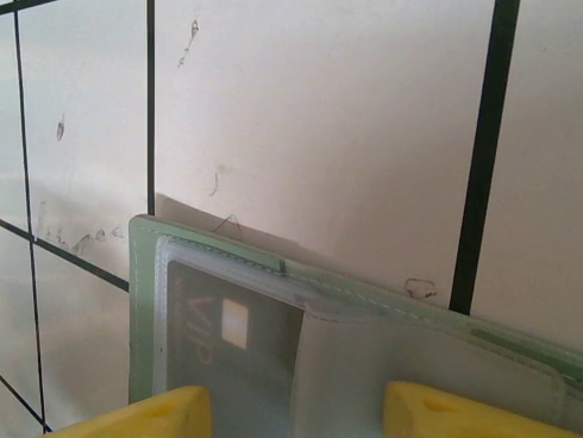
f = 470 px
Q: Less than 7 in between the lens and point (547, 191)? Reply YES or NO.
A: YES
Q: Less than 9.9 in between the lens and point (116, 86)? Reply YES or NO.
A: YES
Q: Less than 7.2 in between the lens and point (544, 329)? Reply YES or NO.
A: YES
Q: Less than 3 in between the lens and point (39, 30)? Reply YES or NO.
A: NO
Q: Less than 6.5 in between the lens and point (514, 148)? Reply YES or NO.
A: YES
